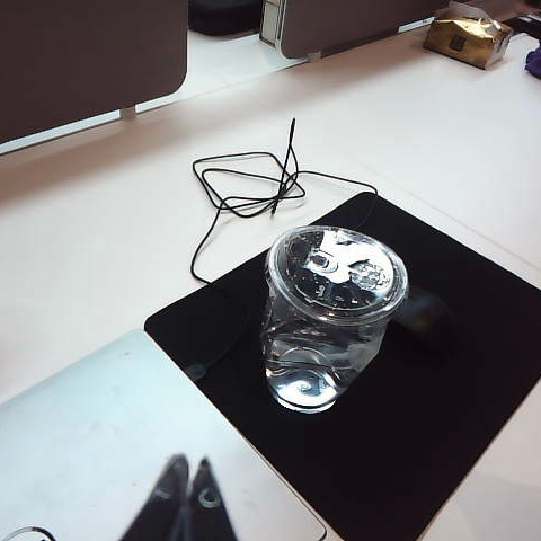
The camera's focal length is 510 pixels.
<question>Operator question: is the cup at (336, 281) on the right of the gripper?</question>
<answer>Yes</answer>
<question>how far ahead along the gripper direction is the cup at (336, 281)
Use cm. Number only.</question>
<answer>23.5</answer>
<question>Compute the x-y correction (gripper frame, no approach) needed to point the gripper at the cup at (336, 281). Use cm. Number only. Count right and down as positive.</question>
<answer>[7.1, 9.4]</answer>
